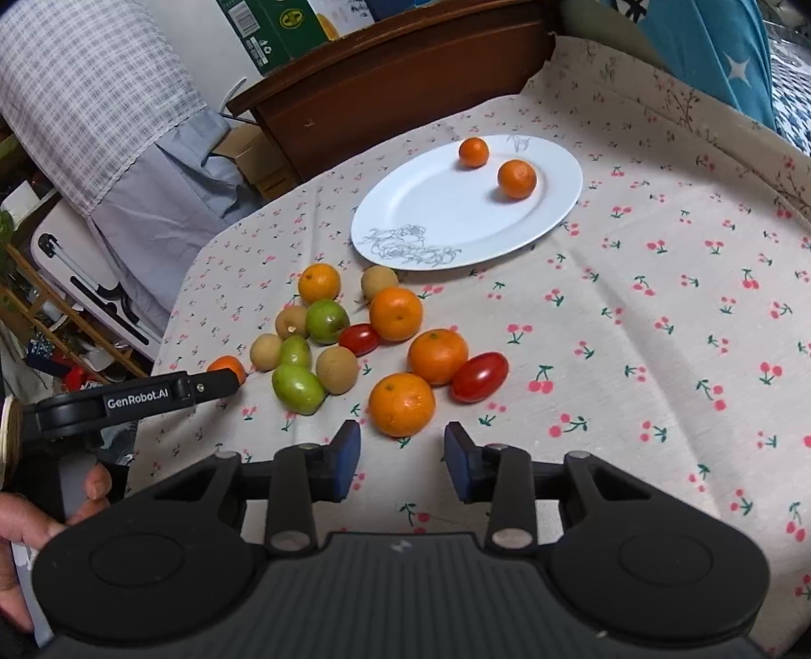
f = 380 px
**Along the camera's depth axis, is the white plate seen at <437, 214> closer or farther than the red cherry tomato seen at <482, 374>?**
farther

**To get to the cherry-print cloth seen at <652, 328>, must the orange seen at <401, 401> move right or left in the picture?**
right

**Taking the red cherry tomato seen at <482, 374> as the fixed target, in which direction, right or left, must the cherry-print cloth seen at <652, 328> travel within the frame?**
left

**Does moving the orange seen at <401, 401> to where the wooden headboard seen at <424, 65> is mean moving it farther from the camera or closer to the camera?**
farther

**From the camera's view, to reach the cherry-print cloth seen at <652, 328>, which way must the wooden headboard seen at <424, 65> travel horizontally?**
right

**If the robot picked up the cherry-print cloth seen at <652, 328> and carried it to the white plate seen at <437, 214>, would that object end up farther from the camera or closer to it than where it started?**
farther

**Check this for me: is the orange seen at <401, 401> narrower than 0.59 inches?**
Nope

